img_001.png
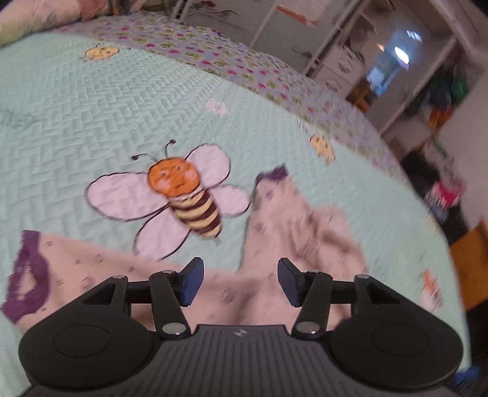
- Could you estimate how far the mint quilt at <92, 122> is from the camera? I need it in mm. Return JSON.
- {"result_mm": 233}
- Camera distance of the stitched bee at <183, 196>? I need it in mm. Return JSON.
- {"result_mm": 232}
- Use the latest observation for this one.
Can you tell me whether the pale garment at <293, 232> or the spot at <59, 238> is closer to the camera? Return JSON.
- {"result": "spot at <59, 238>"}
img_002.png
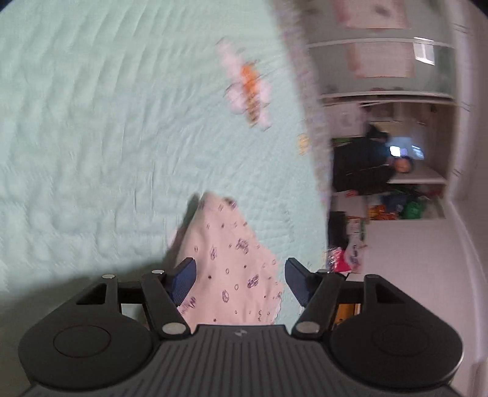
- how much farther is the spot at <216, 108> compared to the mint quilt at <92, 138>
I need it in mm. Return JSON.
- {"result_mm": 131}
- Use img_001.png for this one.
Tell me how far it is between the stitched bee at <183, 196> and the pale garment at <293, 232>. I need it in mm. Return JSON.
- {"result_mm": 125}
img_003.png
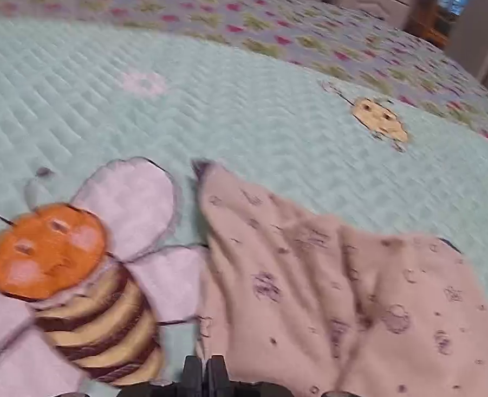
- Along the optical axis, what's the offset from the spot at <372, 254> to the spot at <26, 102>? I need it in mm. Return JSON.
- {"result_mm": 73}
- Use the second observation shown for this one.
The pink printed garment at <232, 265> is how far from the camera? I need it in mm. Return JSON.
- {"result_mm": 218}
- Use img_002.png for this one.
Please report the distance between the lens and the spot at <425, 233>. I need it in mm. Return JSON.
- {"result_mm": 1884}
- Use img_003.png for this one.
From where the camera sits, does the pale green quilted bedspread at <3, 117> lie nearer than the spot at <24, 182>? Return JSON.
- {"result": false}
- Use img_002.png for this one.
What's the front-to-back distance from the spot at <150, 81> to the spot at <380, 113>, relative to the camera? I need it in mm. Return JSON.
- {"result_mm": 1981}
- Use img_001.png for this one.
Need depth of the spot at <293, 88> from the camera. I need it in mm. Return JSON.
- {"result_mm": 743}
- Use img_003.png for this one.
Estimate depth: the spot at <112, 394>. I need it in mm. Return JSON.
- {"result_mm": 131}
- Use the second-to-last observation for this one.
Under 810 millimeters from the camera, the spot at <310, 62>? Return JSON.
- {"result": false}
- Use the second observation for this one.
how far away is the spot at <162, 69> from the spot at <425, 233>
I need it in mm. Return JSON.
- {"result_mm": 2773}
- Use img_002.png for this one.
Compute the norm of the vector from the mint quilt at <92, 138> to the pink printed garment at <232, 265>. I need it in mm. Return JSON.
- {"result_mm": 168}
